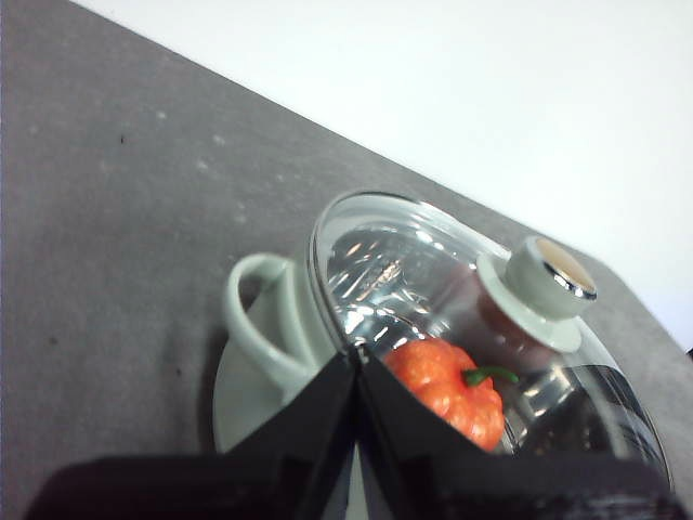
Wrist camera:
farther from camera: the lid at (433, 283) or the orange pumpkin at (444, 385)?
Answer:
lid
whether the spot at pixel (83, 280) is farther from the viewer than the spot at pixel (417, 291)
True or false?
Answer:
false
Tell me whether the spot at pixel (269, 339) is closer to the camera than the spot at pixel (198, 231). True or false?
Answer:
true
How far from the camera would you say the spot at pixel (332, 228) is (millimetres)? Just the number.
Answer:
293
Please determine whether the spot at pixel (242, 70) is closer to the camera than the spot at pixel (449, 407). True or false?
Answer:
false
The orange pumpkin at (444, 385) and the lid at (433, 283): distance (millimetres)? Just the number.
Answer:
113
